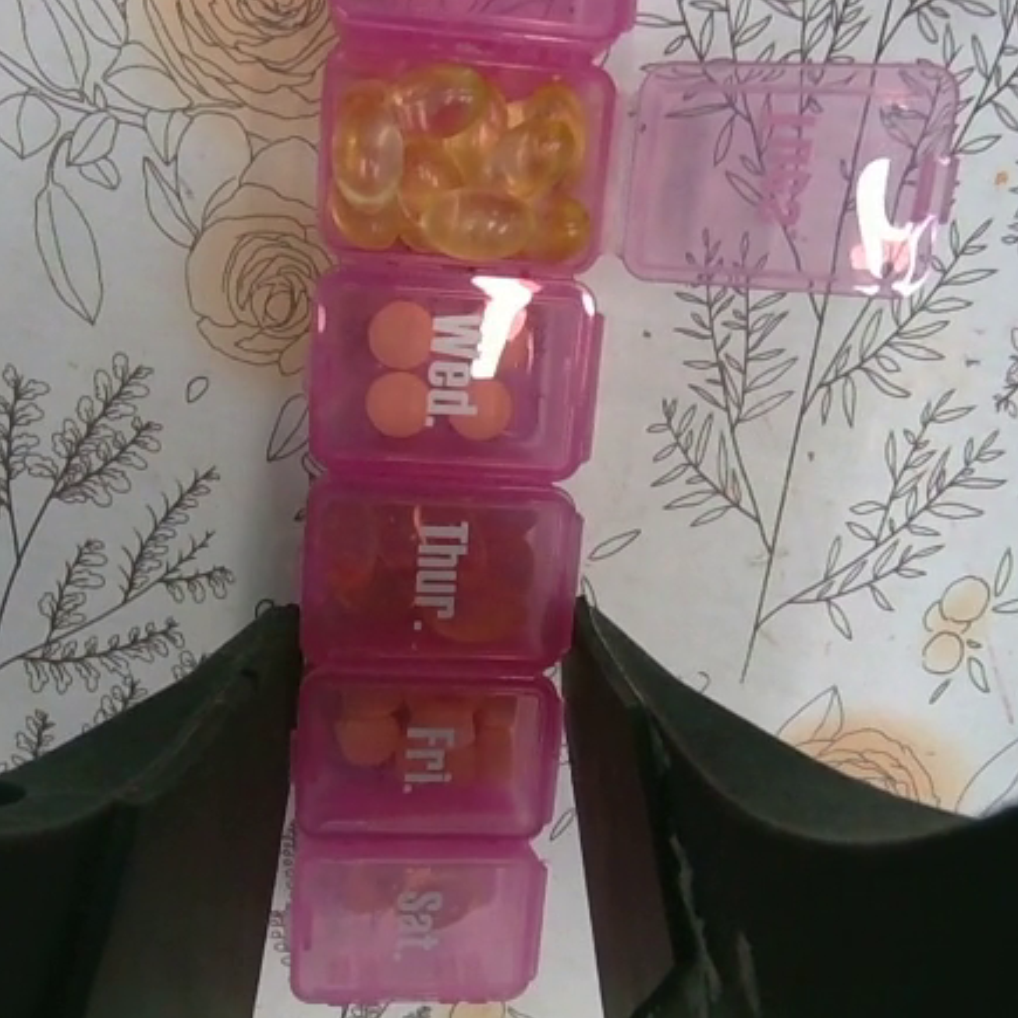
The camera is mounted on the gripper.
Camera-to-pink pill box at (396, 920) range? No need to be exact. 14 centimeters.
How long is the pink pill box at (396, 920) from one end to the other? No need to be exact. 4 centimeters.
